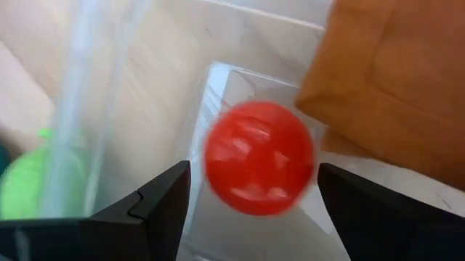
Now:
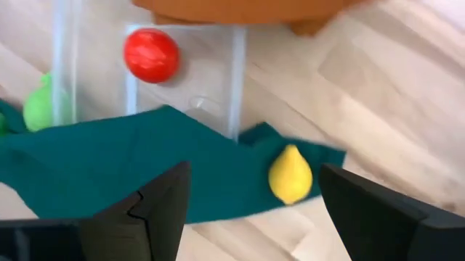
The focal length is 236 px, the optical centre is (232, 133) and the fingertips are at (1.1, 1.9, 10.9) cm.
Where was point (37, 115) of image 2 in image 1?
[24, 200]
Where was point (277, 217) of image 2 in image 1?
out of view
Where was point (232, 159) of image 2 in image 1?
out of view
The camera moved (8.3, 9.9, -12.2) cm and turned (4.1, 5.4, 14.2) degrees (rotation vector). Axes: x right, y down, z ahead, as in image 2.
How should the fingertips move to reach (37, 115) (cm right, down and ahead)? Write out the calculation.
Match in image 1: (24, 200)
Lens distortion: small
With the camera's turn undone = (24, 200) rotated by (-4.1, -5.4, -14.2) degrees = (2, 285)
Parallax in y = 285 - 115 = 170 px
Pixels from centre = 285 - 133 = 152 px
Depth = (focal length · move down - pixels from centre · move ahead) / parallax = (236 · 9.9 - 152 · (-12.2)) / 170 = (2336.4 - (-1854.4)) / 170 = 4190.8 / 170 = 24.7 cm
Right of the camera ≈ -20.8 cm
Down from the camera ≈ -1.9 cm
Offset = (right, down, depth) - fingertips = (-20.8, -1.9, 24.7) - (1.1, 1.9, 10.9) = (-21.9, -3.8, 13.8) cm
Would the fingertips close on that exact spot? no
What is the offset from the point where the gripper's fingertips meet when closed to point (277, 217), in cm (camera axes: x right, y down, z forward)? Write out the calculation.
Match in image 1: out of view, so can't triangulate
Depth by eye ≈ 27.8 cm
Right of the camera = (x - centre x) · depth / focal length = (277 - 232) · 27.8 / 236 = 5.3 cm
Down from the camera = (y - centre y) · depth / focal length = (217 - 133) · 27.8 / 236 = 9.9 cm
Offset = (right, down, depth) - fingertips = (5.3, 9.9, 27.8) - (1.1, 1.9, 10.9) = (4.2, 8.0, 16.9) cm
Would the fingertips close on that exact spot? no
